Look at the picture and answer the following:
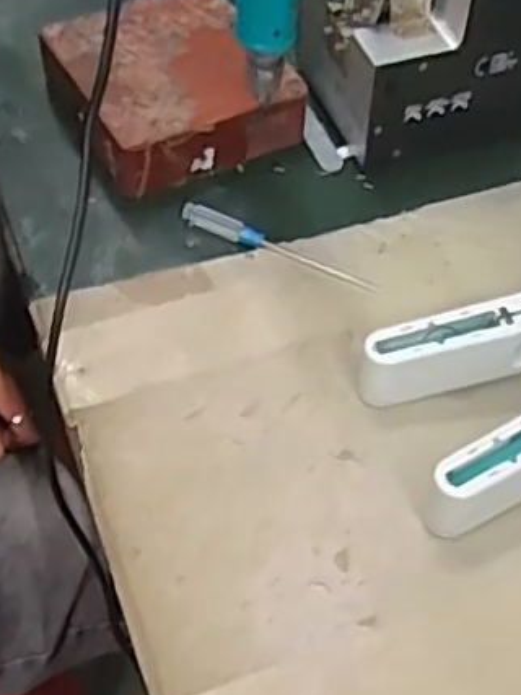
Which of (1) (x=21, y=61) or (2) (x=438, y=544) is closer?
(2) (x=438, y=544)

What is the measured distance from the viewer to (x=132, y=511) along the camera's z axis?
444 mm

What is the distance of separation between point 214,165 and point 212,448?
21.4cm

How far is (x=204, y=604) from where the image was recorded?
0.415 metres

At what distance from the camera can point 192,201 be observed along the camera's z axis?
58.4cm

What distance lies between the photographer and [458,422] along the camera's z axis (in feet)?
1.572

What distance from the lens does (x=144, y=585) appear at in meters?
0.419

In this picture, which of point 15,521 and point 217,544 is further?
point 15,521

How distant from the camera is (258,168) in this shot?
2.021 ft

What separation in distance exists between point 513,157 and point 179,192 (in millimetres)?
226

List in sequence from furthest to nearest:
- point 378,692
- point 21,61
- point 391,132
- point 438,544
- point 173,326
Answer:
1. point 21,61
2. point 391,132
3. point 173,326
4. point 438,544
5. point 378,692

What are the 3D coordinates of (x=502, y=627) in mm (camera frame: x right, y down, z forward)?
(109, 126, 407)

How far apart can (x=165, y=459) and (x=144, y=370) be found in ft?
0.206

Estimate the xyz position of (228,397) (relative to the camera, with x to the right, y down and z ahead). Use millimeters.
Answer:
(-17, 27, 493)

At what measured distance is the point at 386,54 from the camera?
0.561 m

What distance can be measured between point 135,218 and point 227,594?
0.848 feet

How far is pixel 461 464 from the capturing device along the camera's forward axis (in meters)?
0.419

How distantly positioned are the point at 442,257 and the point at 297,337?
0.109 m

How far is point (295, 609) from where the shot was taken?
1.357ft

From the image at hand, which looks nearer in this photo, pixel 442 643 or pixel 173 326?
pixel 442 643

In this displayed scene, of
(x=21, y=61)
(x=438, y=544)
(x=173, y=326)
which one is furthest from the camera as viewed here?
(x=21, y=61)

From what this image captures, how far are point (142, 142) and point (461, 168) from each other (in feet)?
0.693

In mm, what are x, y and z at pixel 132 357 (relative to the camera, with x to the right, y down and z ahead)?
(-70, 6, 513)
